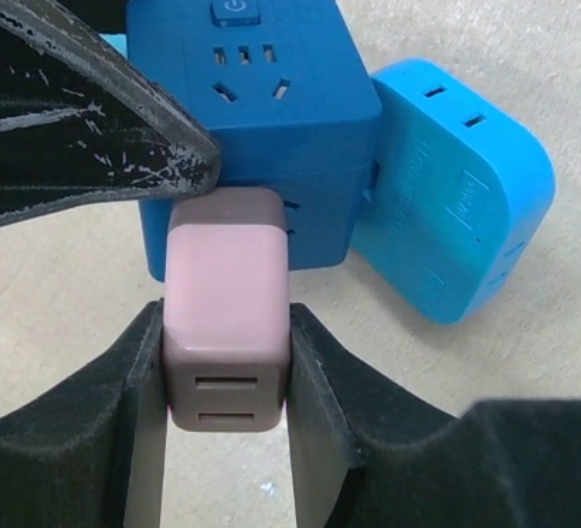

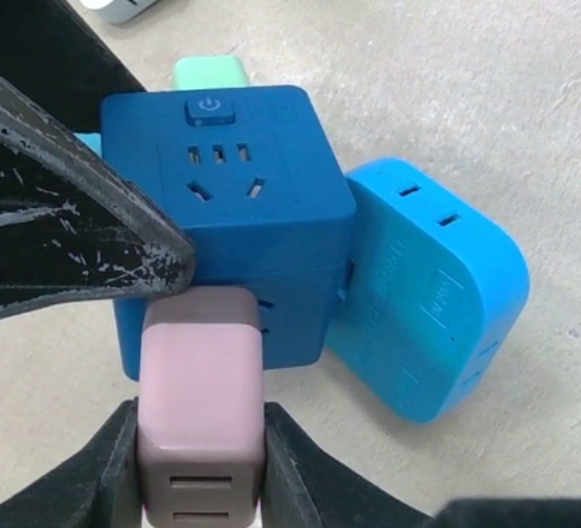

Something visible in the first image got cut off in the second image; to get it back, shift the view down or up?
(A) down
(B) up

A

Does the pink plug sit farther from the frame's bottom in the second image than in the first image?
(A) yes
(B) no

B

